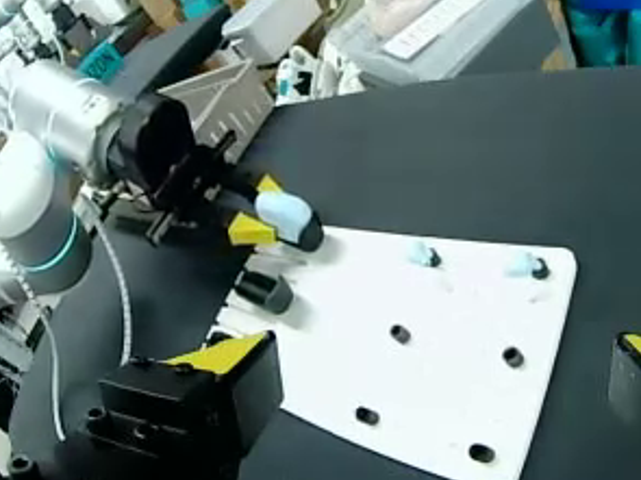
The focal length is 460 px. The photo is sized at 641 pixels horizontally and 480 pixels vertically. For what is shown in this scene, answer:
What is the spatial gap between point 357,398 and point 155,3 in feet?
11.909

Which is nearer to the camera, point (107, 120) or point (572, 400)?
point (572, 400)

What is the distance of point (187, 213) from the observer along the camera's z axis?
399mm

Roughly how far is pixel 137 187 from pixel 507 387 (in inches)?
13.36

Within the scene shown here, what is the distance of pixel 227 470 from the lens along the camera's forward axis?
8.2 cm

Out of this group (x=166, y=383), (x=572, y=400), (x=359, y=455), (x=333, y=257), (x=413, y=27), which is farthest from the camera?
(x=413, y=27)

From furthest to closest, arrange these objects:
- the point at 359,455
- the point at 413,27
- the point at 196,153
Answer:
the point at 413,27 → the point at 196,153 → the point at 359,455

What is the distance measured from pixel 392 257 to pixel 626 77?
0.255 m

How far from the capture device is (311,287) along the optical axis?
380 millimetres

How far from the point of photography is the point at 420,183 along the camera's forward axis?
0.384 meters

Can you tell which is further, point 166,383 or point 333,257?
point 333,257

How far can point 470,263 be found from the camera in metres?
0.302

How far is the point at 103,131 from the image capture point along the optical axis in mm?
385

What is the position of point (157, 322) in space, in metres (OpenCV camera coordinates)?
(-0.192, 0.098, 0.506)

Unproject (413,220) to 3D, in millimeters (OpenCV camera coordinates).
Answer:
(75, -16, 364)

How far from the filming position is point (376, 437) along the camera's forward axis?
10.75 inches

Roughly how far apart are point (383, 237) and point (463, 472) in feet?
0.633

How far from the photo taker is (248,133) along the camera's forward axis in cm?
62.0

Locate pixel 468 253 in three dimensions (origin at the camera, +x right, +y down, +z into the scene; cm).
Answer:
(10.2, 1.0, 30.7)

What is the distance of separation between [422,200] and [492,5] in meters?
0.444

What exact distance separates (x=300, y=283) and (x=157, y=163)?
0.160 m

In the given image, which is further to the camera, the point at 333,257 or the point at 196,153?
the point at 196,153

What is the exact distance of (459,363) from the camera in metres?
0.267
